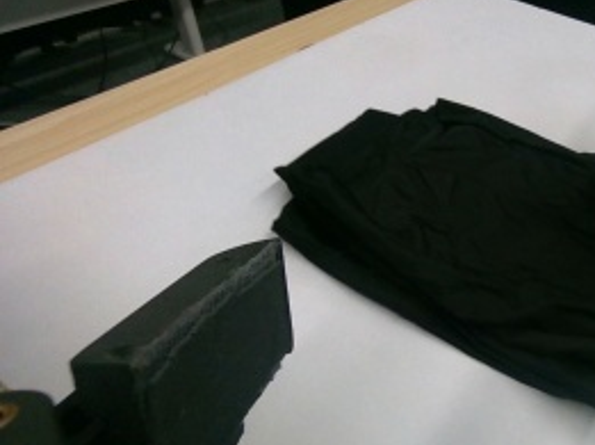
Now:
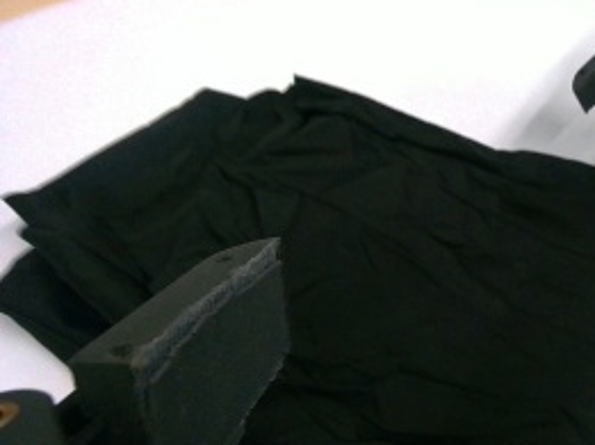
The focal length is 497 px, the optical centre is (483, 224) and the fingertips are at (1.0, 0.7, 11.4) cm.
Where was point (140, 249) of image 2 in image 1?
[361, 201]
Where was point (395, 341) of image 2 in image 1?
[531, 263]
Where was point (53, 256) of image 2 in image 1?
[310, 201]
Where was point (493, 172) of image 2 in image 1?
[581, 166]
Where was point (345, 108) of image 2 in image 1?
[475, 120]
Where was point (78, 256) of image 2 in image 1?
[327, 201]
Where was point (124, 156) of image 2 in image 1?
[331, 148]
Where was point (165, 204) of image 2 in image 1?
[367, 177]
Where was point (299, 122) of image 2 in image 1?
[442, 129]
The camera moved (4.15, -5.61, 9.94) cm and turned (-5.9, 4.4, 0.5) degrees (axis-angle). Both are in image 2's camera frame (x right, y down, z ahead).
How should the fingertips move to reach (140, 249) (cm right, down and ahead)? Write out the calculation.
Same point in image 1: (361, 201)
Lens distortion: small
Without the rotation = (361, 201) rotated by (5.9, -4.4, -0.5) degrees = (318, 149)
Parallax in x = 318 - 140 = 178 px
Pixels from centre = 318 - 483 = -165 px
Depth = (focal length * move right - pixels from centre * move ahead) / parallax = (497 * 4.15 - (-165) * 9.94) / 178 = (2062.55 - (-1640.1)) / 178 = 3702.65 / 178 = 20.8 cm
Right of the camera: about -14.5 cm
Down from the camera: about 1.1 cm
Offset = (right, down, depth) - fingertips = (-14.5, 1.1, 20.8) - (1.0, 0.7, 11.4) = (-15.5, 0.4, 9.4) cm
Between the fingers? no
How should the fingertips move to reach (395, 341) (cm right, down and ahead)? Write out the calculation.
Same point in image 1: (531, 263)
Lens distortion: small
Without the rotation = (531, 263) rotated by (5.9, -4.4, -0.5) degrees = (493, 211)
Parallax in y = 211 - 341 = -130 px
Pixels from centre = 211 - 224 = -13 px
Depth = (focal length * move down - pixels from centre * move ahead) / parallax = (497 * (-5.61) - (-13) * 9.94) / (-130) = (-2788.17 - (-129.22)) / (-130) = -2658.95 / (-130) = 20.5 cm
Right of the camera = (x - centre x) * depth / focal length = (395 - 483) * 20.5 / 497 = -3.6 cm
Down from the camera = (y - centre y) * depth / focal length = (341 - 224) * 20.5 / 497 = 4.8 cm
Offset = (right, down, depth) - fingertips = (-3.6, 4.8, 20.5) - (1.0, 0.7, 11.4) = (-4.6, 4.1, 9.1) cm
Between the fingers? no
